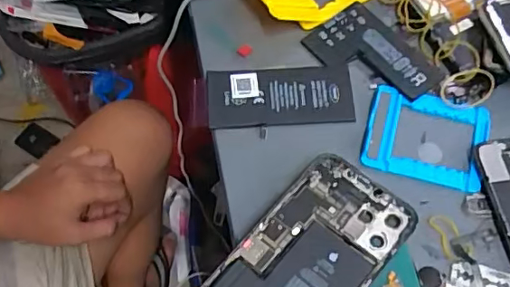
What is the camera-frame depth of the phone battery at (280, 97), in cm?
40.1
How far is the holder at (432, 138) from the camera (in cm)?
37.8
